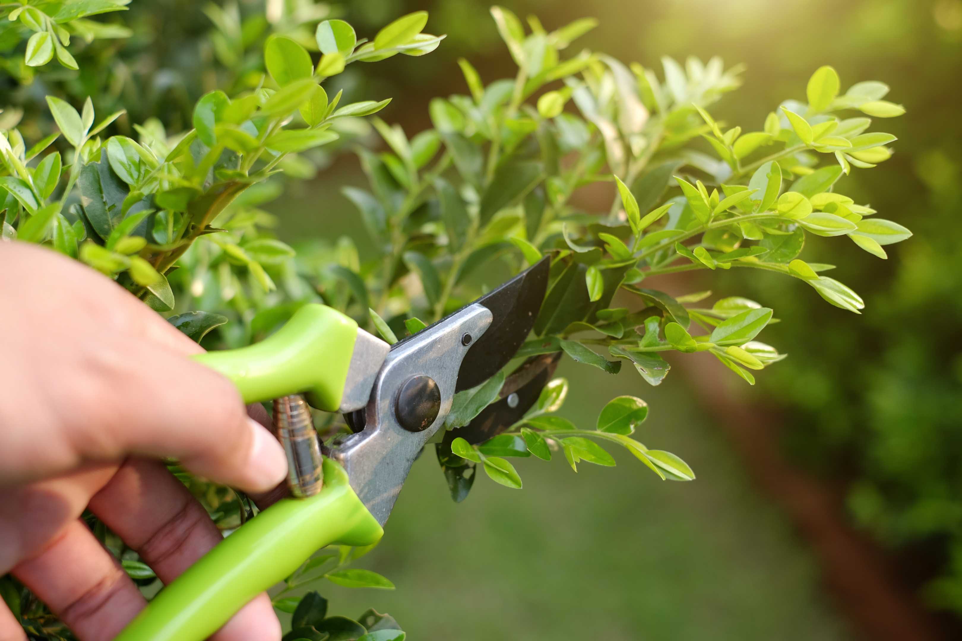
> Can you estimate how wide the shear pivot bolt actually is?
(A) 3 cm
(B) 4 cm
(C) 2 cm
C
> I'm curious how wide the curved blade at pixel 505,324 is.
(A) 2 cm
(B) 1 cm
A
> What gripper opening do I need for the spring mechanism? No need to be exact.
1 cm.
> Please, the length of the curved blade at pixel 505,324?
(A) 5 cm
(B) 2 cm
A
